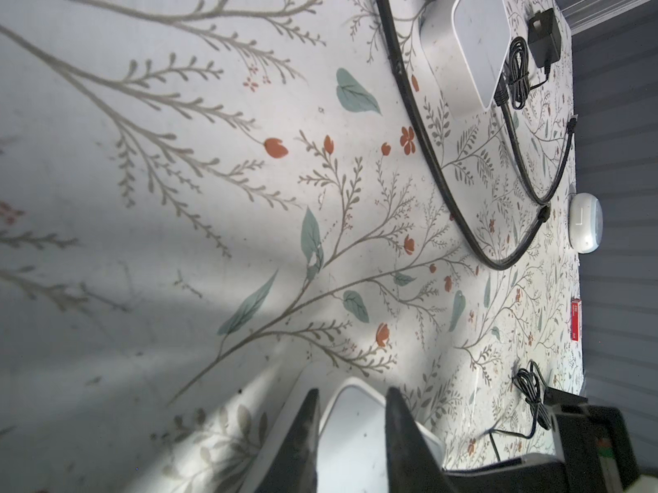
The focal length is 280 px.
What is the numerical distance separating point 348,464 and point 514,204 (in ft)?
0.99

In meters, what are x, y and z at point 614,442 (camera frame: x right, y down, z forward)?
(0.133, 0.086, 0.117)

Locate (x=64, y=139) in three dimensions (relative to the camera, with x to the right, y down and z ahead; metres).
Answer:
(-0.066, -0.025, 0.076)

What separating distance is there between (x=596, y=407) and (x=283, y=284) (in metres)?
0.16

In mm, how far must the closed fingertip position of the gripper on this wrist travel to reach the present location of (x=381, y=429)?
37

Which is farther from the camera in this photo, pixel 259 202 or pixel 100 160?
pixel 259 202

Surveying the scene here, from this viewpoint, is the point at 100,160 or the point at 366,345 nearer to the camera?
the point at 100,160

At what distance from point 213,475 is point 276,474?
0.167 feet

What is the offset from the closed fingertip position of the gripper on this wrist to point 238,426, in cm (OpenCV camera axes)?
(-3.9, 1.0, 0.9)

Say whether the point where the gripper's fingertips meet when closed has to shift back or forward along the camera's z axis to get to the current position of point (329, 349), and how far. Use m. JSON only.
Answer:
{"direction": "forward", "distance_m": 0.035}

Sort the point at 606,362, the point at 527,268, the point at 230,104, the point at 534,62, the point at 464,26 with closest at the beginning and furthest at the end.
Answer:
1. the point at 230,104
2. the point at 464,26
3. the point at 527,268
4. the point at 534,62
5. the point at 606,362

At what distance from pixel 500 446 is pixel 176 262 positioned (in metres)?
0.34

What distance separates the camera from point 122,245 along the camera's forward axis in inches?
3.26

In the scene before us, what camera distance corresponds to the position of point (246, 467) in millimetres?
104

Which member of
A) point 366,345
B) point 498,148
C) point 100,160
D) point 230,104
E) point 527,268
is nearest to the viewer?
point 100,160

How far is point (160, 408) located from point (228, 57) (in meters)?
0.11

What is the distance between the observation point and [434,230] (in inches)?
7.35

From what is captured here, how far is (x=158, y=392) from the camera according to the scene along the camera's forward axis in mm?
88

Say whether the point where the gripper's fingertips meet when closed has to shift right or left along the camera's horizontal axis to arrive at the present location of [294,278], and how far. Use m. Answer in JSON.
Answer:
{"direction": "left", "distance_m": 0.021}

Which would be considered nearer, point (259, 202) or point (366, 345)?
point (259, 202)

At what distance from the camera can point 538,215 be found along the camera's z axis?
35.4cm

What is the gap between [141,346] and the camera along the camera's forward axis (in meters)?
0.09

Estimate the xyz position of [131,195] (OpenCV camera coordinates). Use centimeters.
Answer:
(-5.6, -1.4, 8.4)

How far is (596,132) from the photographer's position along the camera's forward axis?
52.9cm

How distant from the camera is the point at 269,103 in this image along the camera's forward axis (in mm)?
110

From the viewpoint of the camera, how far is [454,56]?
0.566ft

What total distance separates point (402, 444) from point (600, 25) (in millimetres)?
816
